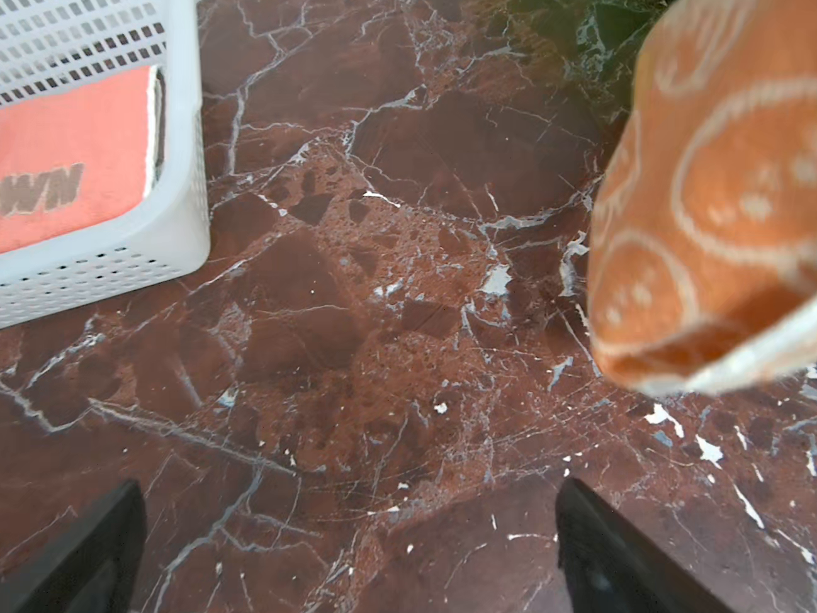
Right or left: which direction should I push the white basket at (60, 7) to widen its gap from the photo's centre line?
left
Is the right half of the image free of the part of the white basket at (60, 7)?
yes
